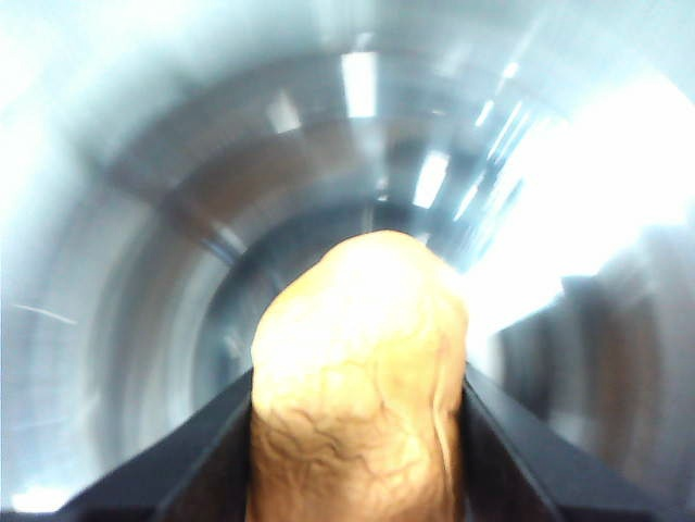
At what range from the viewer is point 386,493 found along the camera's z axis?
0.087 m

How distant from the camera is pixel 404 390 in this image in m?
0.091

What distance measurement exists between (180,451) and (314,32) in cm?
18.3

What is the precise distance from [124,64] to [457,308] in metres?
0.183

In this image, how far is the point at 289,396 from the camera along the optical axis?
9.2cm

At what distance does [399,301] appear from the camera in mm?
97

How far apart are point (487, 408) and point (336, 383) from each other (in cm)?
3.1

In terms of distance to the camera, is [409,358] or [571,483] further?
[409,358]

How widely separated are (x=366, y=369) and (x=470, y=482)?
36 millimetres

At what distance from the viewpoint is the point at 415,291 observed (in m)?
0.100

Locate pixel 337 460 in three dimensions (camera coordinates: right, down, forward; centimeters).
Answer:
(-0.4, 3.6, 8.7)

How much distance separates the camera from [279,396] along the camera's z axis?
9.2 centimetres

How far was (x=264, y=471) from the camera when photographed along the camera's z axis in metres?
0.092

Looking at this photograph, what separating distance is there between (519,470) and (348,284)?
0.151ft

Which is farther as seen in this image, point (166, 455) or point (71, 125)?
point (71, 125)

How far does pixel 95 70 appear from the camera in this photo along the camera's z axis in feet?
0.679

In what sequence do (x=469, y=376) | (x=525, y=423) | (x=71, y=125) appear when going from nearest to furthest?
1. (x=525, y=423)
2. (x=469, y=376)
3. (x=71, y=125)

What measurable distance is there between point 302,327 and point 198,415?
0.026 meters

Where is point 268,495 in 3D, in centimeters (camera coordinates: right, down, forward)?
(-1.6, 4.3, 9.1)

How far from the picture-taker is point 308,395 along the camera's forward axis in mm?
90

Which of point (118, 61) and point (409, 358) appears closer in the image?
point (409, 358)

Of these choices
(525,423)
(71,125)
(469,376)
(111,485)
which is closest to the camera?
(111,485)

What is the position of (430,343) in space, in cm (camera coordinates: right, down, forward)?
(1.4, 1.6, 9.5)
